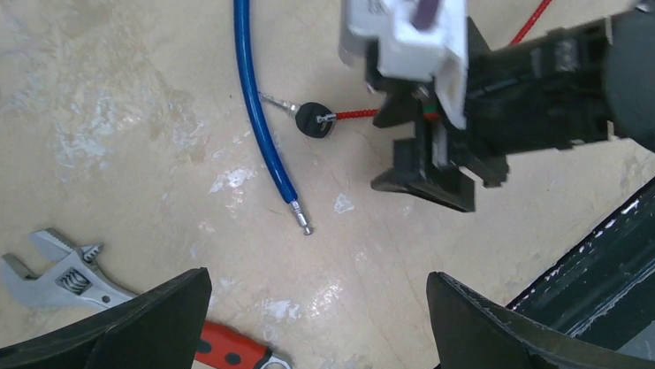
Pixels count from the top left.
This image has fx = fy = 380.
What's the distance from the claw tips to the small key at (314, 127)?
I'd put it at 183 millimetres.
